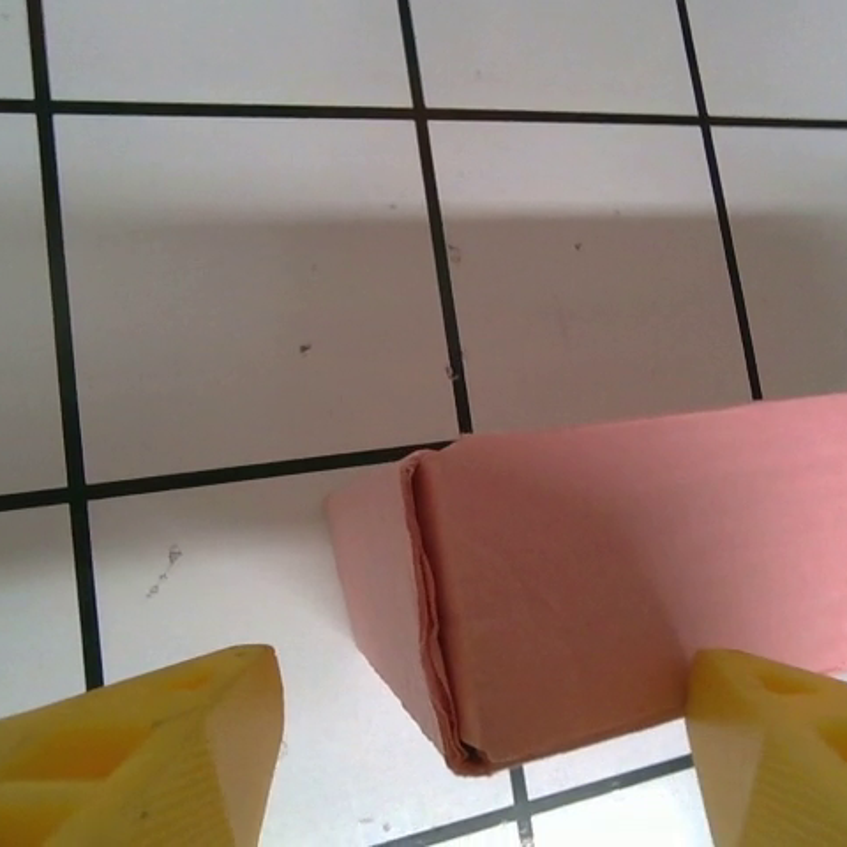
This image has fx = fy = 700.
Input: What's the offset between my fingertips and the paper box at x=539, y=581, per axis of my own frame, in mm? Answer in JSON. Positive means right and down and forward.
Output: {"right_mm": 7, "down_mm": -15, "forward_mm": 3}
